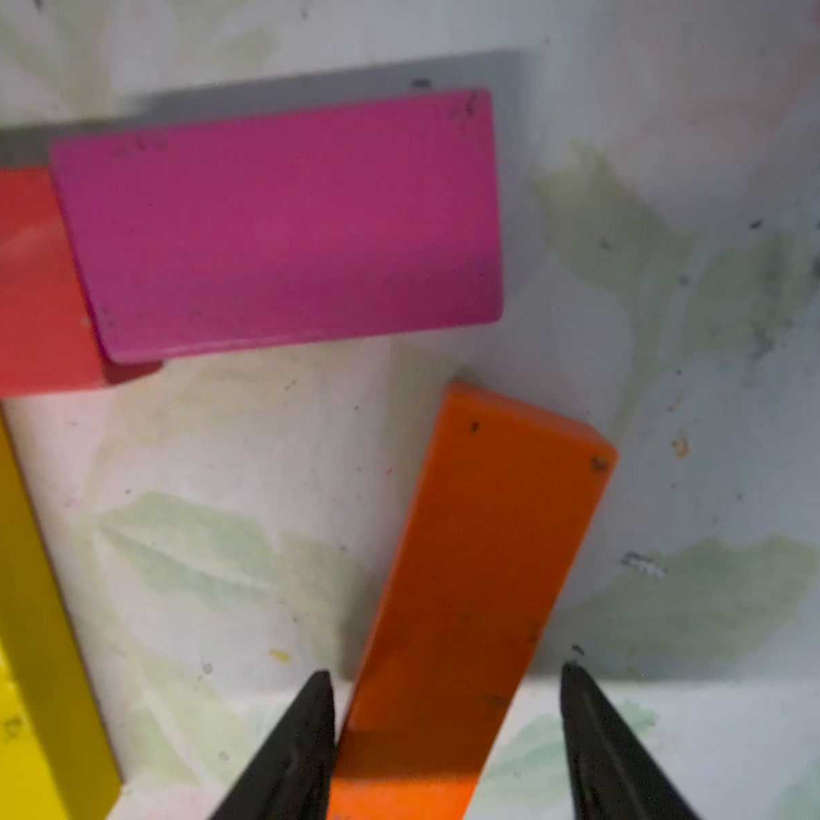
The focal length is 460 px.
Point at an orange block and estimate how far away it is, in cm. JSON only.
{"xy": [519, 468], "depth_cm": 7.2}
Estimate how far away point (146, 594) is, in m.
0.097
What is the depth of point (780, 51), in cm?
7.1
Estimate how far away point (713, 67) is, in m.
0.071
